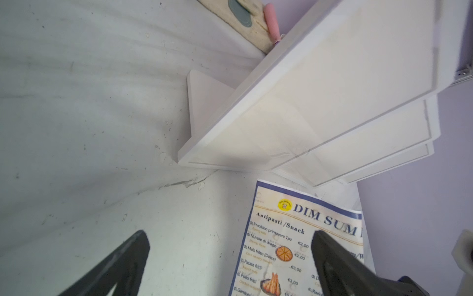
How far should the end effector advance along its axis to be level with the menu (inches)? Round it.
The fingertips would draw even with the menu after a forward move of 1 inch.

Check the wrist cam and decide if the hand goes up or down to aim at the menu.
Aiming the end effector at the menu requires, in the camera image, a move down.

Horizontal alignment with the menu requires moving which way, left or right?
The side of the gripper that the menu is on is the right.

